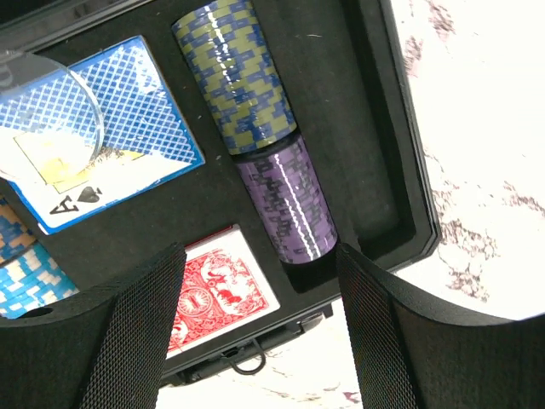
Prompt: Is the red-backed card deck at pixel column 227, row 293 found on the right side of the jaws from the camera's view? Write 1 for yes and 0 for no.
Response: 0

Prompt: What's the distance from the claw tips to the black case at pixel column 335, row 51?
Response: about 126 mm

Prompt: In gripper-forward terms, how far away is the blue-backed card deck at pixel column 150, row 148 from the tips?
Response: about 48 mm

Prompt: How far to the side of the end effector does the blue-backed card deck at pixel column 150, row 148 lie?
Response: 55 mm to the left

Prompt: From the tips of the fingers, how far forward along the approach axis is the red-backed card deck at pixel column 227, row 293?
Response: about 11 mm

